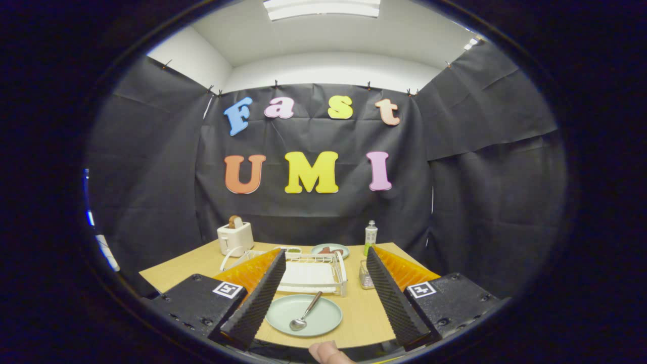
Find the depth of the small green-and-white bottle near 370,235. Report lengths in cm. 75.3
Find the depth of the white toaster near 235,237. Report lengths in cm. 63.8
Find the depth of pixel 224,207. Report lengths in cm. 97.1
Find the depth of pixel 263,126. Report lengths in cm. 103.5
Find the depth of pixel 255,240. Report lengths in cm. 98.9
Find the depth of pixel 288,180. Report lengths in cm. 104.0
